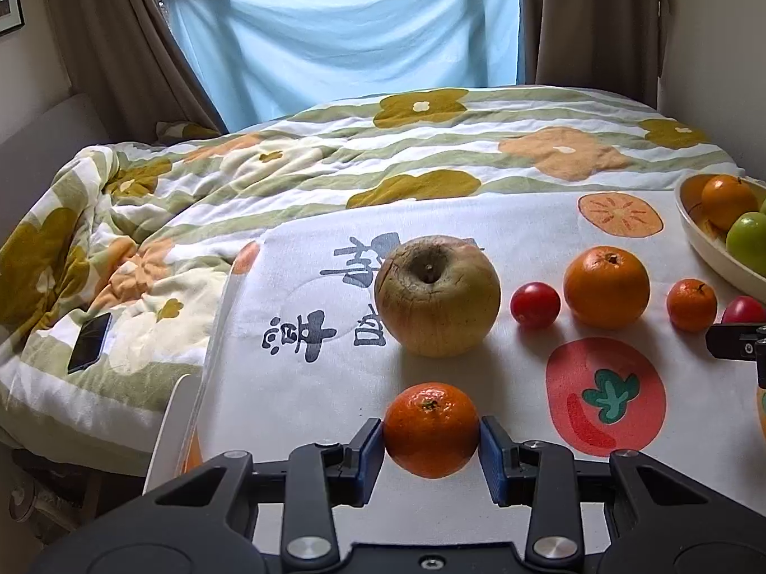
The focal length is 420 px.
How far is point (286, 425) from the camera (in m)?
0.234
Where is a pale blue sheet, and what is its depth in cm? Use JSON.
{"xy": [350, 35], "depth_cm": 122.4}
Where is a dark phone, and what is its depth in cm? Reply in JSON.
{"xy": [90, 341], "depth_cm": 56.9}
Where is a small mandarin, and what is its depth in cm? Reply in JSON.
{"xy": [430, 429], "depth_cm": 13.4}
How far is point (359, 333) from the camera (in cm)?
27.9
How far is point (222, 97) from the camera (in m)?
1.300
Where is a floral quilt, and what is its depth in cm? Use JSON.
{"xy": [384, 158], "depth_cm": 89.5}
